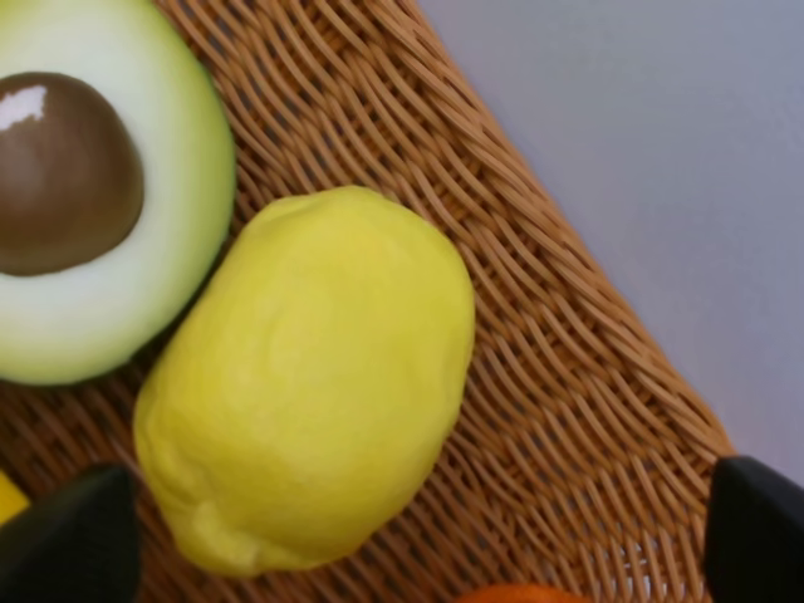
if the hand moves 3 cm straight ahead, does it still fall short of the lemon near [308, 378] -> Nope.
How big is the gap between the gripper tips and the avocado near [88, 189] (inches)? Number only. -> 3.1
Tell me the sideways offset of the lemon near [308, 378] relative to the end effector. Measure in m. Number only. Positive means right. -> -0.021
